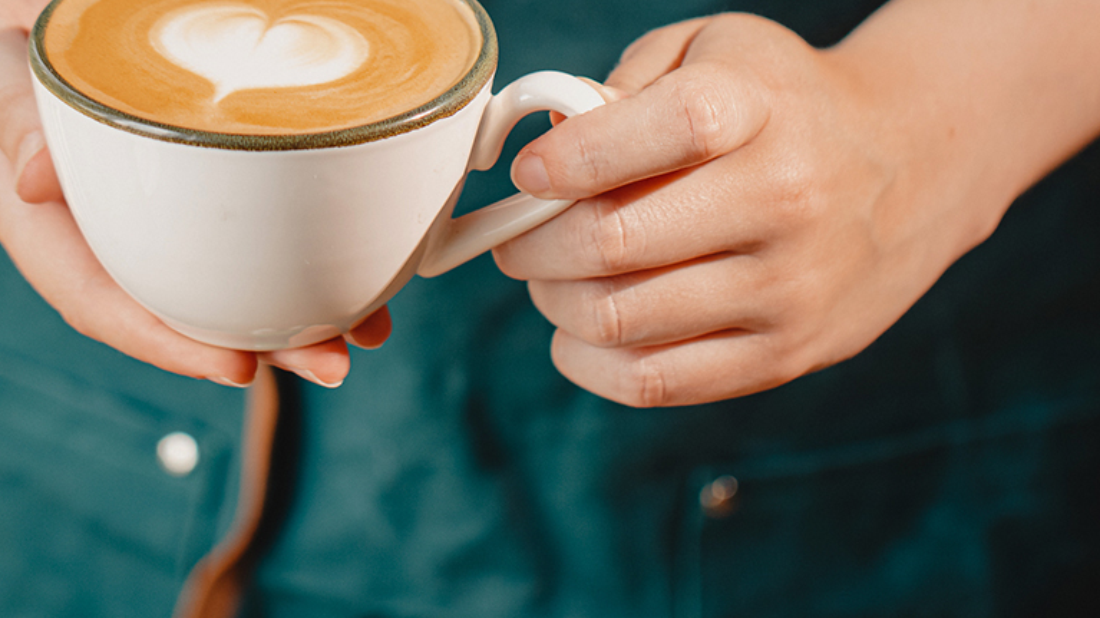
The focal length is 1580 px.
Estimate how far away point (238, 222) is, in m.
0.322
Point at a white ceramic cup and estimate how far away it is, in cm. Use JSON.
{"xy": [291, 197], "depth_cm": 31.8}
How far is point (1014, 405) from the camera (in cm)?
54.1
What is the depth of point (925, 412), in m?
0.529
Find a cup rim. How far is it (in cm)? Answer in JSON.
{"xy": [271, 139], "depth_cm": 30.8}
